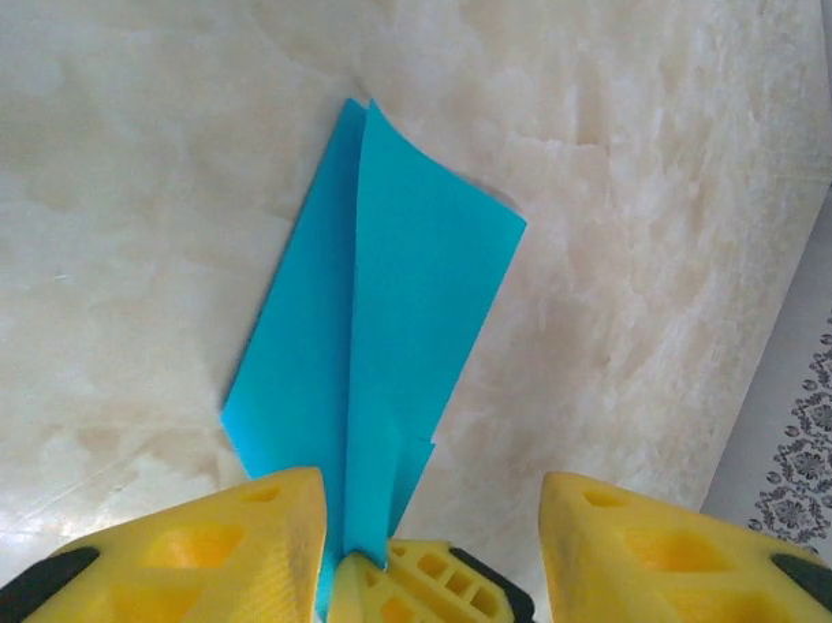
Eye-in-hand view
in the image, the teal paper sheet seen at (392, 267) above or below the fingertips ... Above
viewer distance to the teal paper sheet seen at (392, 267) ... 18.6 cm
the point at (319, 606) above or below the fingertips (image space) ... Below
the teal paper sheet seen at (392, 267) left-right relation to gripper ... Left
